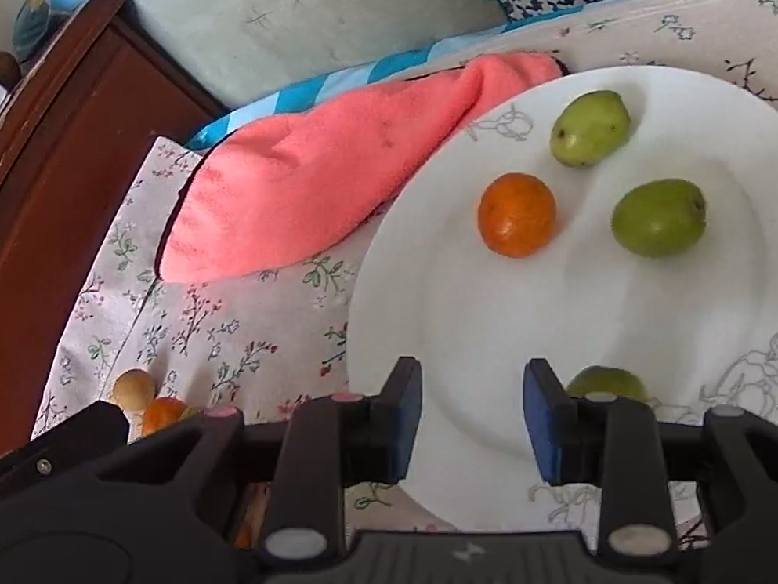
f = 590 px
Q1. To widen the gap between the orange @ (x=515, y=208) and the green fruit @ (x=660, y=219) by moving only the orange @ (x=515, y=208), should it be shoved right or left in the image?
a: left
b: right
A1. a

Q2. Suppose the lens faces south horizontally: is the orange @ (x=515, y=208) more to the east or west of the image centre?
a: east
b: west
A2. b

